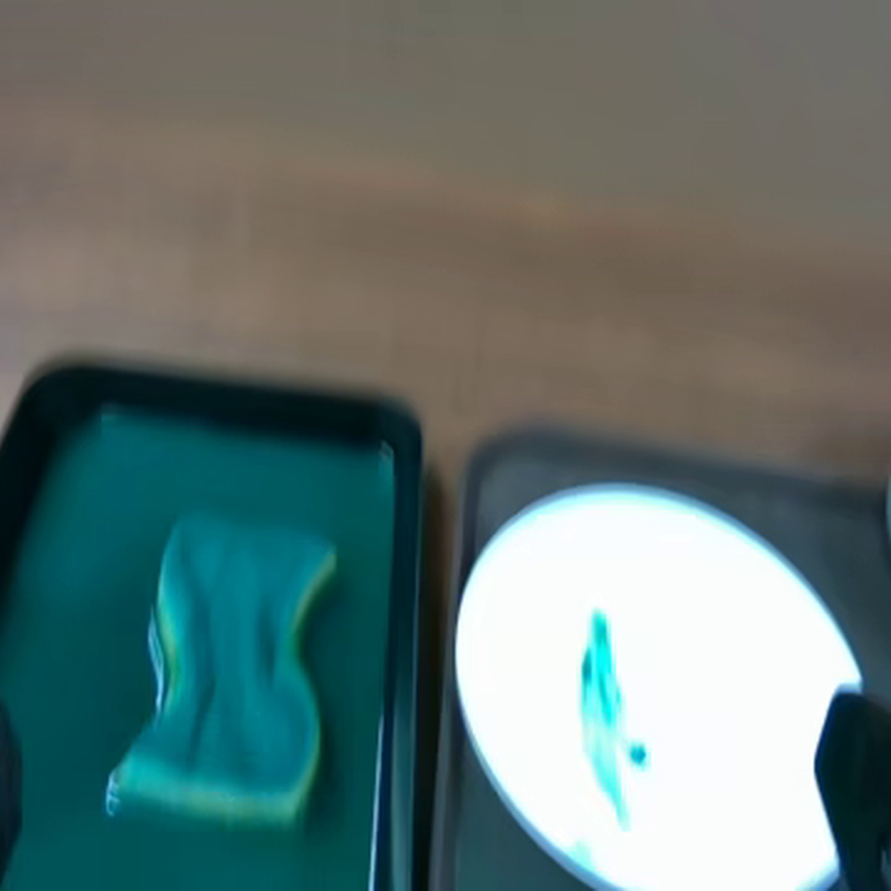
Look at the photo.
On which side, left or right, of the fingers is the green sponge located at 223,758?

It's left for the green sponge located at 223,758.

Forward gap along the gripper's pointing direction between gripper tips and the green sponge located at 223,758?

Approx. 5.4 inches.

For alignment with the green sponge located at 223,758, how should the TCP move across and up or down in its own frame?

Shift 2.7 inches to the left and 6.1 inches down.

